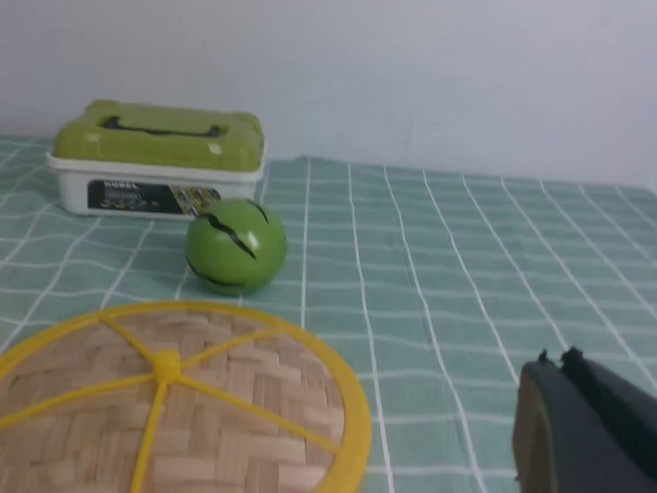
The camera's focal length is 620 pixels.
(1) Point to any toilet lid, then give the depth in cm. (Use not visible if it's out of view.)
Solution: not visible
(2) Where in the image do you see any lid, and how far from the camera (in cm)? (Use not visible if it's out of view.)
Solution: <153, 404>, 31.8 centimeters
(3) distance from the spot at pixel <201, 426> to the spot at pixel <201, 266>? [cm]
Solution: 16.8
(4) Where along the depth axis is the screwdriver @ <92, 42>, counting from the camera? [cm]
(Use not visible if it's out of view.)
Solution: not visible
